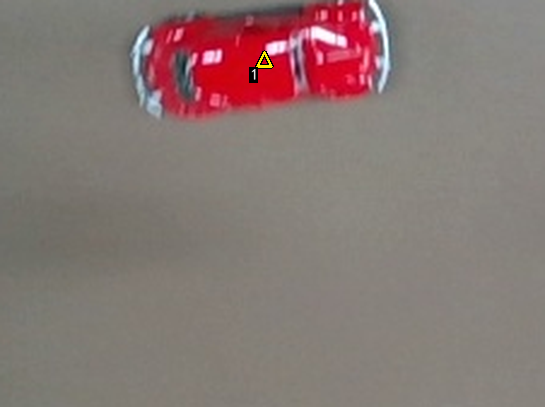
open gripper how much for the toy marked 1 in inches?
approx. 1.7 inches

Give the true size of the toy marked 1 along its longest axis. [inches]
approx. 4.7 inches

